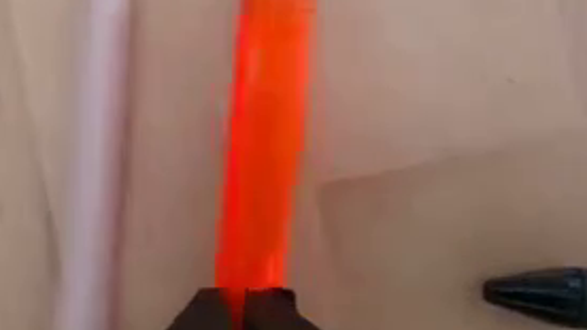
the orange pen seen at (260,109) camera depth: 113 millimeters.
the pale pink stick seen at (90,175) camera depth: 120 millimeters.
depth reading for pixel (45,67): 121 millimeters.
pixel (520,39) camera range: 126 millimeters.
